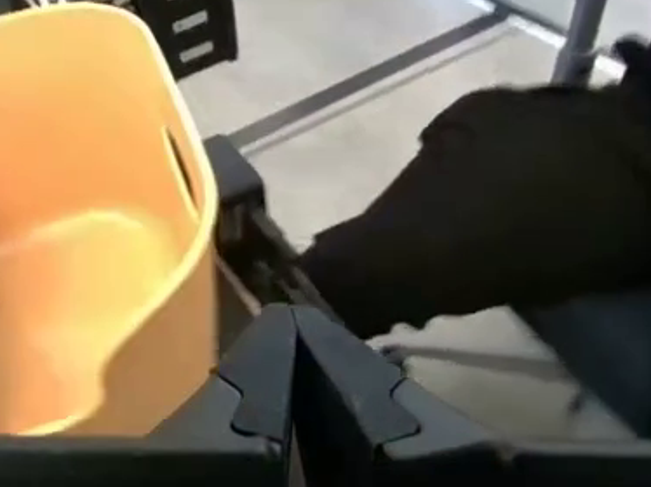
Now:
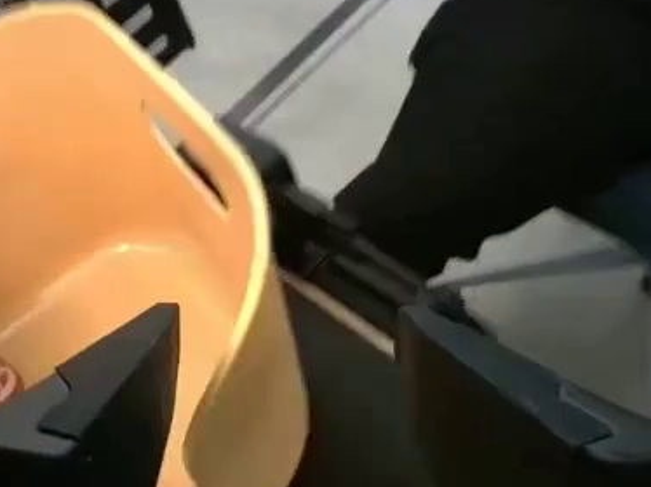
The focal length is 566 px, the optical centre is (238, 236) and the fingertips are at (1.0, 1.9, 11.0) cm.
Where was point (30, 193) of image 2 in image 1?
[44, 150]
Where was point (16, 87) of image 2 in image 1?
[63, 63]
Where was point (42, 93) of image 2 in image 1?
[83, 74]
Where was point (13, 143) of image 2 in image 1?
[44, 106]
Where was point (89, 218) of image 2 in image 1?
[90, 185]
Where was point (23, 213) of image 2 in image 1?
[33, 164]
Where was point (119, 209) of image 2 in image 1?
[116, 186]
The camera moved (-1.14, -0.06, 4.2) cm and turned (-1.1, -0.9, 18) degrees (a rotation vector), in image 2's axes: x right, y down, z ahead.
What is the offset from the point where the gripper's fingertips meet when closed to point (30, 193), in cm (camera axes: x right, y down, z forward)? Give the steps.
Same point in image 1: (44, 150)
Lens distortion: small
With the camera's turn undone = (44, 150) rotated by (1.1, 0.9, -18) degrees = (35, 202)
Disparity in y = 202 − 193 = 9 px, too small to triangulate
Depth by eye ≈ 24.8 cm
Right of the camera = (x − centre x) × depth ÷ focal length = (30 − 238) × 24.8 ÷ 566 = -9.1 cm
Down from the camera = (y − centre y) × depth ÷ focal length = (193 − 236) × 24.8 ÷ 566 = -1.9 cm
Offset = (right, down, depth) − fingertips = (-9.1, -1.9, 24.8) − (1.0, 1.9, 11.0) = (-10.1, -3.8, 13.8) cm
Between the fingers? no
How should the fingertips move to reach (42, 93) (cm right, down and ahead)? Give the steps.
Same point in image 1: (83, 74)
Lens distortion: small, but the shift is too small to rely on once the turn is undone
Depth by eye ≈ 22.3 cm
Right of the camera = (x − centre x) × depth ÷ focal length = (42 − 238) × 22.3 ÷ 566 = -7.7 cm
Down from the camera = (y − centre y) × depth ÷ focal length = (93 − 236) × 22.3 ÷ 566 = -5.6 cm
Offset = (right, down, depth) − fingertips = (-7.7, -5.6, 22.3) − (1.0, 1.9, 11.0) = (-8.7, -7.5, 11.3) cm
Between the fingers? no
